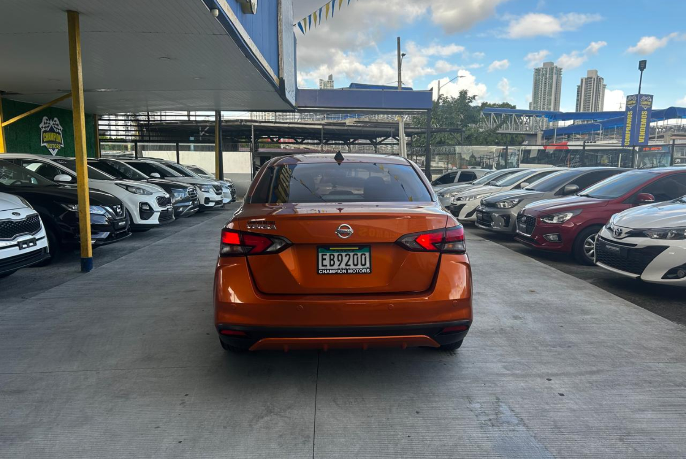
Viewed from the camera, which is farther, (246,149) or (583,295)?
(246,149)

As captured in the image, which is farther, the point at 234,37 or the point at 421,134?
the point at 421,134

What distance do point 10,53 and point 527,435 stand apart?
397 inches

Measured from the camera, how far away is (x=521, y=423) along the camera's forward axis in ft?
9.32

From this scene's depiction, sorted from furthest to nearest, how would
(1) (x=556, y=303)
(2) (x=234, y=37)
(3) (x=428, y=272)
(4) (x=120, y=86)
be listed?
1. (4) (x=120, y=86)
2. (2) (x=234, y=37)
3. (1) (x=556, y=303)
4. (3) (x=428, y=272)

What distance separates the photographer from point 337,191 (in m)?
3.72

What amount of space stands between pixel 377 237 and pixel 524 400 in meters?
1.40

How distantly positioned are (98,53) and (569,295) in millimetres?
8610

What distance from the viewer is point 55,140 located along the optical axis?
17.3 m

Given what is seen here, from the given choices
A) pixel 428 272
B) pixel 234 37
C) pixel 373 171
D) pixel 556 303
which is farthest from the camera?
pixel 234 37

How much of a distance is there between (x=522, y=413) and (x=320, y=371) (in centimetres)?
138

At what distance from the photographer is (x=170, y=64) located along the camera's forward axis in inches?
384

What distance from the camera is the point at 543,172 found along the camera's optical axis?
1167 centimetres

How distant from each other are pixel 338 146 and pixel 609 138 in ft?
95.1

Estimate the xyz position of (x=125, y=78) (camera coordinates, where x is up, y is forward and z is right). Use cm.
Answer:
(352, 1138, -508)

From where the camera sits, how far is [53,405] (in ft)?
10.1

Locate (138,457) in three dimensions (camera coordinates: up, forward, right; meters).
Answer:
(-1.19, 2.54, -1.06)

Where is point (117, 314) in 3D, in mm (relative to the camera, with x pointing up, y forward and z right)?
(-836, 4812, -2220)

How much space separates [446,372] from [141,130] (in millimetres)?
23873

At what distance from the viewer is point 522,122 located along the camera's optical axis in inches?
1908

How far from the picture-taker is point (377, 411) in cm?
298

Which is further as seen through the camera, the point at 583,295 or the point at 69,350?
the point at 583,295

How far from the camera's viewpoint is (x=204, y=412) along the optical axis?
297cm
